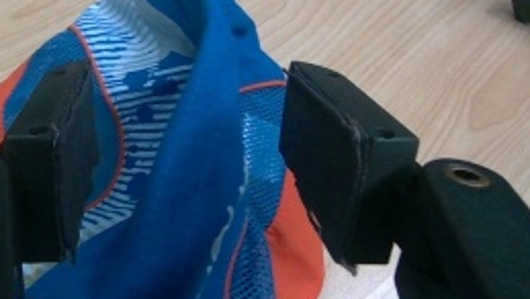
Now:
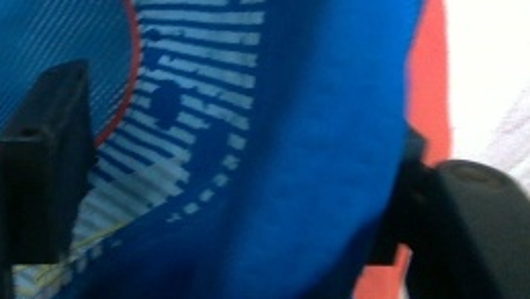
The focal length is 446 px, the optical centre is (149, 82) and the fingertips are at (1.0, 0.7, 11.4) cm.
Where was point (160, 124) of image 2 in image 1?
[130, 197]
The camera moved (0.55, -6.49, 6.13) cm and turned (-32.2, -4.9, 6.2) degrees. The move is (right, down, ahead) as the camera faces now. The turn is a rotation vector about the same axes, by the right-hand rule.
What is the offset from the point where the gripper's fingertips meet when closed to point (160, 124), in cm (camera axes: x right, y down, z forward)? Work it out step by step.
In image 1: (130, 197)
Lens distortion: small
Without the rotation = (130, 197) rotated by (32.2, 4.9, -6.2) degrees = (168, -61)
Disparity in y = -61 - 124 = -185 px
Pixels from centre = -61 - 82 = -143 px
Depth = (focal length * move down - pixels from centre * move ahead) / disparity = (446 * (-6.49) - (-143) * 6.13) / (-185) = (-2894.54 - (-876.59)) / (-185) = -2017.95 / (-185) = 10.9 cm
Right of the camera = (x - centre x) * depth / focal length = (160 - 149) * 10.9 / 446 = 0.3 cm
Down from the camera = (y - centre y) * depth / focal length = (124 - 82) * 10.9 / 446 = 1.0 cm
Offset = (right, down, depth) - fingertips = (0.3, 1.0, 10.9) - (1.0, 0.7, 11.4) = (-0.7, 0.3, -0.5) cm
Between the fingers? yes
